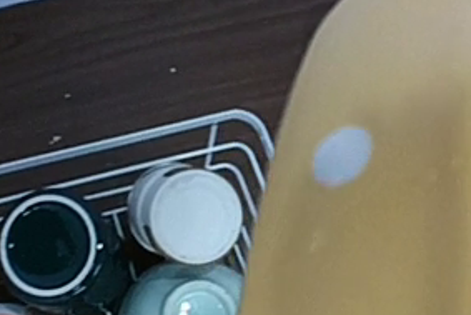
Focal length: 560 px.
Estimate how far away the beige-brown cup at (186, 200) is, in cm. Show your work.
Physical size ≈ 6.6 cm
Edge pixels: (186, 165), (186, 264)
Size in the image = 264 - 165 = 99 px
Distance = focal length * physical size / size in the image = 560 * 6.6 / 99 = 37.3 cm
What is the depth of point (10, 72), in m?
0.51
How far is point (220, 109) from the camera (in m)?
0.55
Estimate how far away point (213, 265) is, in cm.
40.3
